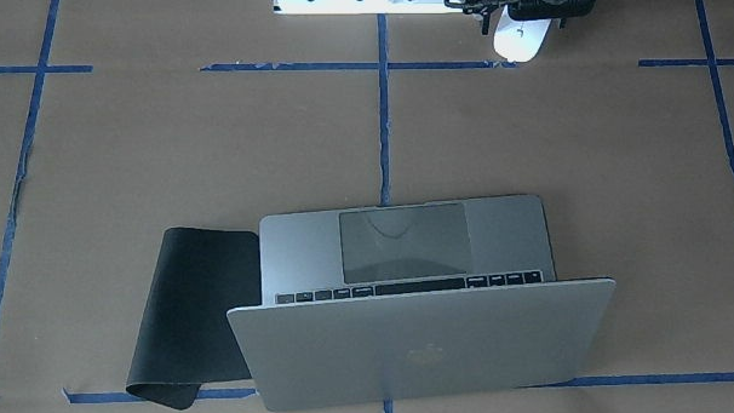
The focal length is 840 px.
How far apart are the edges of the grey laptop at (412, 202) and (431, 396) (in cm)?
21.6
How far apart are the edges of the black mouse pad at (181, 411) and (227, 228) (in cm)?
19.9
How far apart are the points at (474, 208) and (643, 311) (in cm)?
21.3
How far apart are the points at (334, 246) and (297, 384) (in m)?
0.19
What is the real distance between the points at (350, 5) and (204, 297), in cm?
41.0
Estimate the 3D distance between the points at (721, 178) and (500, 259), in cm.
28.4
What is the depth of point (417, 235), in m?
0.89
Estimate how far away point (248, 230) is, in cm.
89.7
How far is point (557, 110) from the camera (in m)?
0.98
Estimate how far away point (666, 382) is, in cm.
84.9
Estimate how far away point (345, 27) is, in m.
1.02
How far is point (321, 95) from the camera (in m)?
0.97
